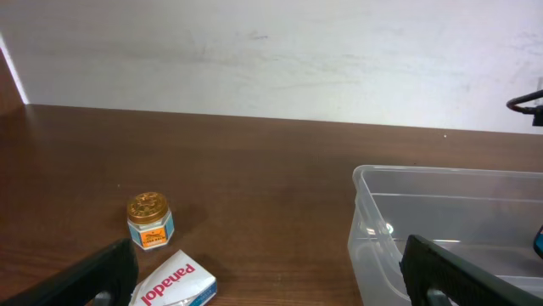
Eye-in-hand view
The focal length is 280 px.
The Euclidean distance from the gripper fingertips to the small gold-lidded jar is 21.9 cm.
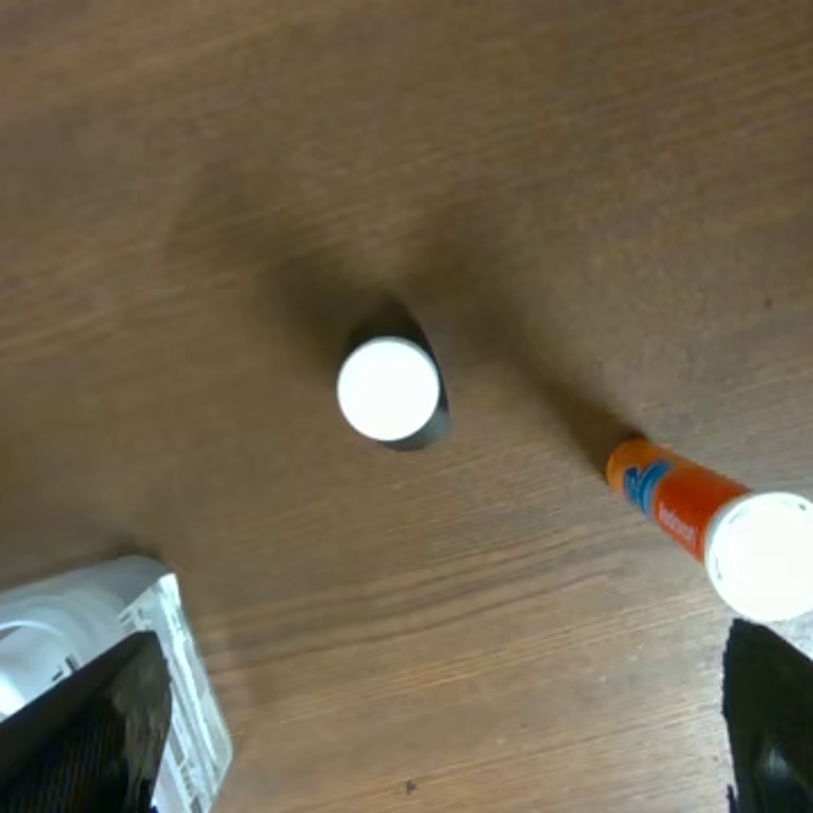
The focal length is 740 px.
The Euclidean distance from the gripper fingertips to the white cap at (773, 545) is 13.6 cm.
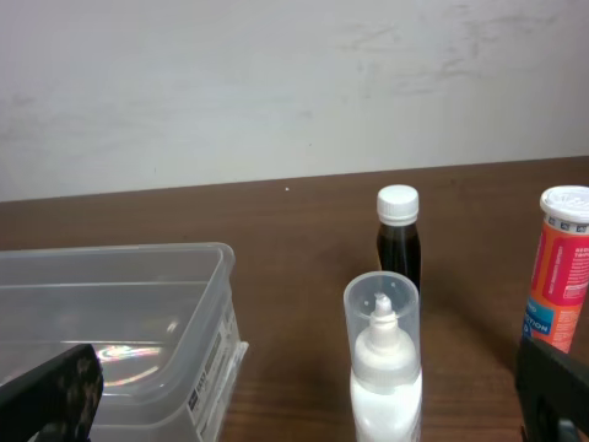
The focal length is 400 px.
The Euclidean distance from the gripper fingertips to the white bottle at (382, 294) is 7.3 cm.
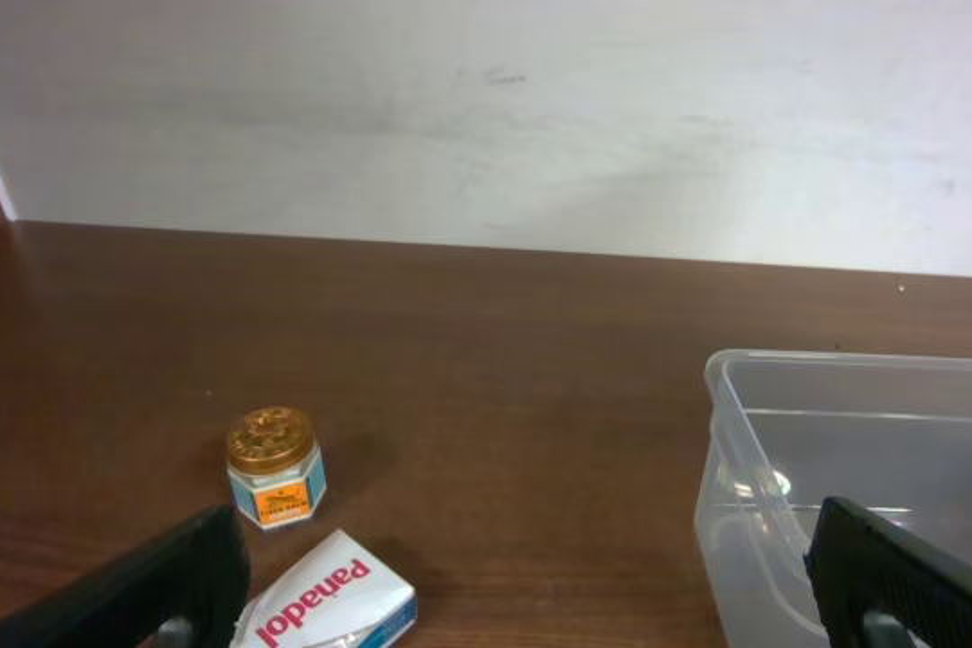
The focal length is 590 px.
The Euclidean distance from the gripper fingertips to the small gold-lidded jar is 21.6 cm.
